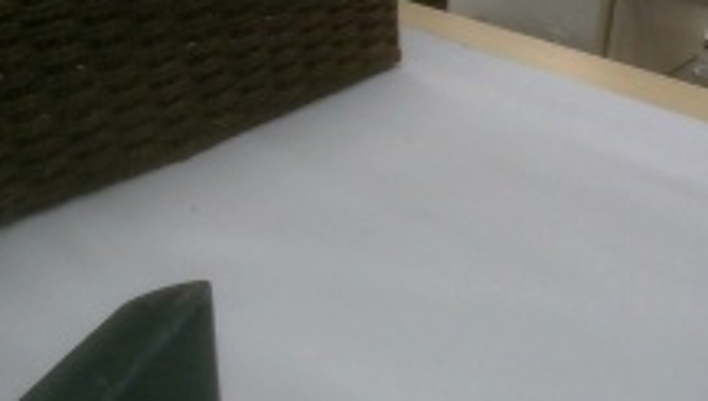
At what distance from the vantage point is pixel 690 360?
261mm

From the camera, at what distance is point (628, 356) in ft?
0.87

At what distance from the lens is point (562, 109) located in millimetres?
452

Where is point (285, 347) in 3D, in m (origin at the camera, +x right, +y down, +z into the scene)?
(-0.027, 0.060, 0.285)

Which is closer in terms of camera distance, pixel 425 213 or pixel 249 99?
pixel 425 213

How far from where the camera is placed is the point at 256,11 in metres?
0.43

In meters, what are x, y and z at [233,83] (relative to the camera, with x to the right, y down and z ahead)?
(-0.070, -0.068, 0.433)

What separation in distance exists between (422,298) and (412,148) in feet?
0.44

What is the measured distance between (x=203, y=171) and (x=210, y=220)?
52 mm

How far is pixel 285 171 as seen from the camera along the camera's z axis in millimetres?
406

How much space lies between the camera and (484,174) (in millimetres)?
391

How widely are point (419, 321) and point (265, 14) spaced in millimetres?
227

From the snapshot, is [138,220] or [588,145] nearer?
[138,220]

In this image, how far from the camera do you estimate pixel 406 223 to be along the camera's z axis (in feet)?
1.16

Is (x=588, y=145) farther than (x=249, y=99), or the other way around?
(x=249, y=99)

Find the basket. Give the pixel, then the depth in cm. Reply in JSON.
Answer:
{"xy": [44, 44], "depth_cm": 35.7}

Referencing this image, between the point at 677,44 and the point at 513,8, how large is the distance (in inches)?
22.27

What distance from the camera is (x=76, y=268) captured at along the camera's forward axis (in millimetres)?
340
